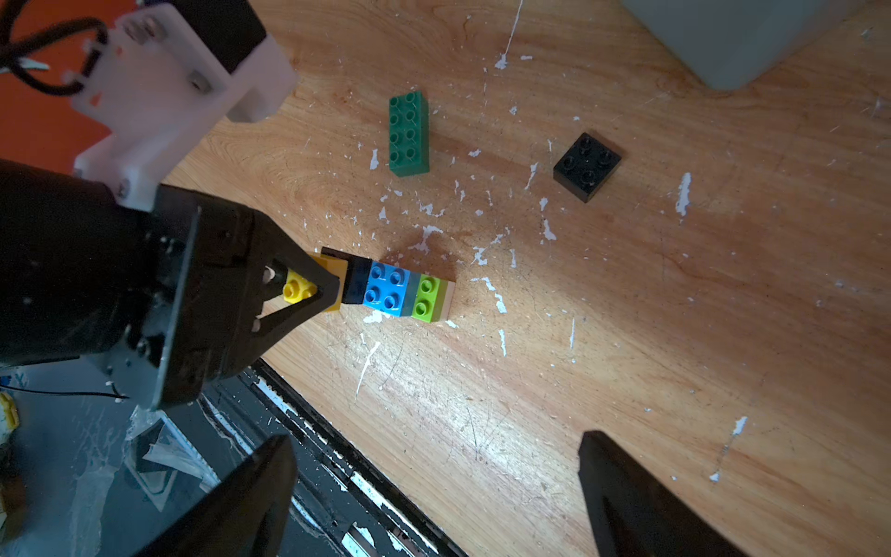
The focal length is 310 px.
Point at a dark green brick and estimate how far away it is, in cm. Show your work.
Pixel: (409, 119)
Edge pixels: (390, 134), (428, 134)
Apparent size = 428 - 390 = 38 px
Actual size ~ 3.4 cm
Distance from the camera = focal length * actual size / apparent size = 310 * 3.4 / 38 = 27.7 cm
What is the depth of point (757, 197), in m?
0.200
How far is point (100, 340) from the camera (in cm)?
10.6
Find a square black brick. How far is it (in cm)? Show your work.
Pixel: (589, 161)
Edge pixels: (567, 151), (604, 181)
Apparent size = sqrt((604 - 567)**2 + (181 - 151)**2) = 48 px
Actual size ~ 3.2 cm
Distance from the camera = focal length * actual size / apparent size = 310 * 3.2 / 48 = 20.7 cm
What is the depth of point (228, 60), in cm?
12.4
